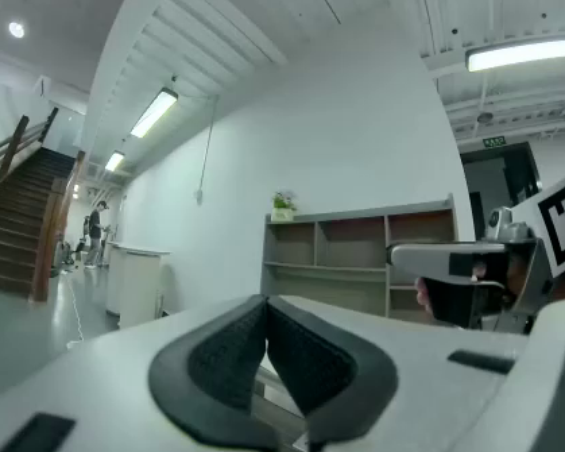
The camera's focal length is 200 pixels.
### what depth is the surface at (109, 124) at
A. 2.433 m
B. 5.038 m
A

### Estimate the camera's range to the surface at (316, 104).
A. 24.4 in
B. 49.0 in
B

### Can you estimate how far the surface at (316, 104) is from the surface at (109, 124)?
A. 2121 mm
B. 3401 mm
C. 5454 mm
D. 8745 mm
B

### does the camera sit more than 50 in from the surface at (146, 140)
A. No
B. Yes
B

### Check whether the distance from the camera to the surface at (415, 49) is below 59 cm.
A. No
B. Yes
A

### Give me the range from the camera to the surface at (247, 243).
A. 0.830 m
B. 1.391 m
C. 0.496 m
B

